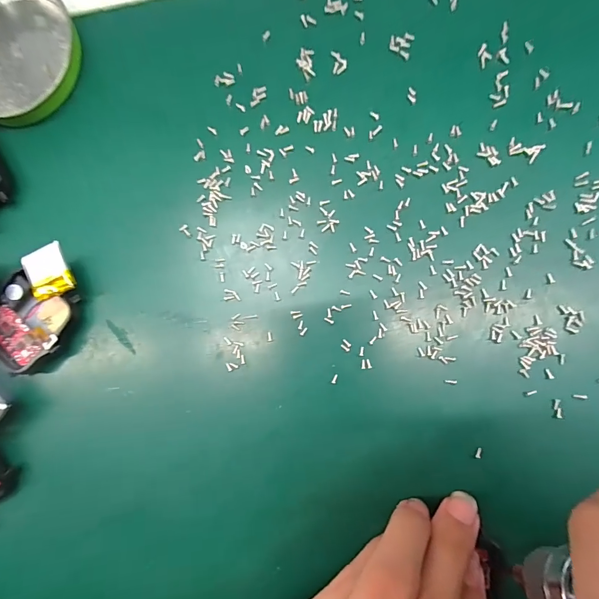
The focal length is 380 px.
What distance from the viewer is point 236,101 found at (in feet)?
0.61

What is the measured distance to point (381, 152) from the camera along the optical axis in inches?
7.22

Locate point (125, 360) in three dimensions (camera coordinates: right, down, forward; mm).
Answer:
(-82, 29, 167)

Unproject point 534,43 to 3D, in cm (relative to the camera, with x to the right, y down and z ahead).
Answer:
(9.5, -10.4, 19.1)

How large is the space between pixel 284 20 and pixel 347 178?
0.08 meters

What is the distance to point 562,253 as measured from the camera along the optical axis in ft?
0.59

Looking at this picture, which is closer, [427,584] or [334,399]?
[427,584]

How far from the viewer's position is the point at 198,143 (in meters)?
0.18

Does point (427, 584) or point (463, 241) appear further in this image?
point (463, 241)

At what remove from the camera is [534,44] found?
0.19 m

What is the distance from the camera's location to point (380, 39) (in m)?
0.19

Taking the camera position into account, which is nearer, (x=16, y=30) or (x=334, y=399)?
(x=334, y=399)

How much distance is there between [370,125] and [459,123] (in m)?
0.04

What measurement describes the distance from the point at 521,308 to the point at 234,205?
0.429ft

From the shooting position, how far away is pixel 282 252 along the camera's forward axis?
0.18m

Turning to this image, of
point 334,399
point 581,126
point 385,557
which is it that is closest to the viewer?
point 385,557

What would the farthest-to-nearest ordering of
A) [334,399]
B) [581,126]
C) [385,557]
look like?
[581,126] → [334,399] → [385,557]

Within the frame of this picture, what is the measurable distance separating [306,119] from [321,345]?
0.332ft

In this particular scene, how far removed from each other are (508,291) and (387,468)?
0.295 ft

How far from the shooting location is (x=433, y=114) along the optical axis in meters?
0.19

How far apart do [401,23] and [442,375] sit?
0.15 meters

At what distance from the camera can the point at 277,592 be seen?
0.497 feet

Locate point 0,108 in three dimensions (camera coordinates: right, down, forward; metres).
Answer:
(-0.147, -0.092, 0.182)
